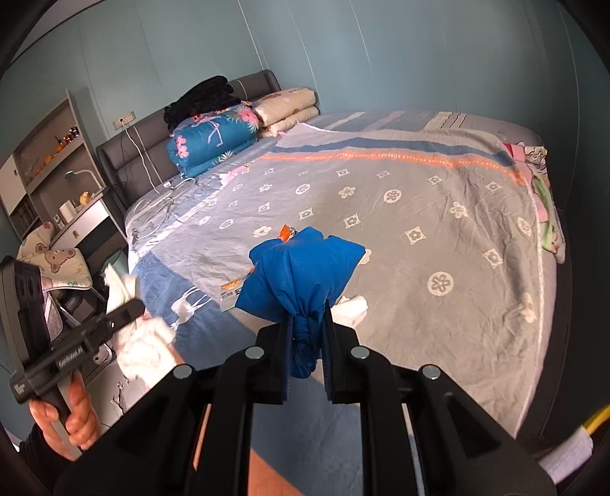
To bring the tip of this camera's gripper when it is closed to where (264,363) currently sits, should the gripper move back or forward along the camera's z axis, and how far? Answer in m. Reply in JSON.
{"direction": "back", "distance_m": 0.052}

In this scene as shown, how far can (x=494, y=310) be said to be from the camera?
245 mm

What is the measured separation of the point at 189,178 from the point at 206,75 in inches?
47.11

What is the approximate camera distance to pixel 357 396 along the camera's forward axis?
0.216 ft

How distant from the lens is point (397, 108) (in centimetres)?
138.3

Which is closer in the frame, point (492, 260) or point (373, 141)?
point (492, 260)

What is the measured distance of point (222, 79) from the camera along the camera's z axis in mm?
1274

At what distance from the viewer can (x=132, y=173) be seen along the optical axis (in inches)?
55.40

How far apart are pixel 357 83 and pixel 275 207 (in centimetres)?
147.5

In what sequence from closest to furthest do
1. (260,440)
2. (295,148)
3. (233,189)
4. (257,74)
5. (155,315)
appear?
1. (260,440)
2. (155,315)
3. (233,189)
4. (295,148)
5. (257,74)

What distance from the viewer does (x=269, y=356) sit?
0.081 meters

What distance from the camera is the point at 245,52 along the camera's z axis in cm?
174.0

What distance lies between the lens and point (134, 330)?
6.18 inches

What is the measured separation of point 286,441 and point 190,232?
0.707 m

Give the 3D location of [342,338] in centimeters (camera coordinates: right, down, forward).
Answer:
(1.5, 3.8, 9.1)

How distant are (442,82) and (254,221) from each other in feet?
4.683

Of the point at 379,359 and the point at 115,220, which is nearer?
the point at 379,359

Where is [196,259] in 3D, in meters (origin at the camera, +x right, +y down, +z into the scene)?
(-0.298, 0.032, 0.582)

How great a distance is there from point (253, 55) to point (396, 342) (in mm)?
2727

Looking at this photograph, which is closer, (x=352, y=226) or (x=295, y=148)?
(x=352, y=226)

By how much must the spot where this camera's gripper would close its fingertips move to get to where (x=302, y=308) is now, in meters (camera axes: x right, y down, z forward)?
(-0.003, -0.008, -0.021)

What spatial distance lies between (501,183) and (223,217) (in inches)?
31.61

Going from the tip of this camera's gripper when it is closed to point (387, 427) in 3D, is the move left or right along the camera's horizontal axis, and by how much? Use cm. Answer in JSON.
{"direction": "right", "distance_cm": 2.0}

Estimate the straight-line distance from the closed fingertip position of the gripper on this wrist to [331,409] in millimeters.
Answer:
191

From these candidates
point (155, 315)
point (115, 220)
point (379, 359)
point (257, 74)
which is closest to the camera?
point (379, 359)

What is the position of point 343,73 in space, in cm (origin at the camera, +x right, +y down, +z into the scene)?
(29.1, -137.1, 146.3)

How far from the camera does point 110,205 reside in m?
1.211
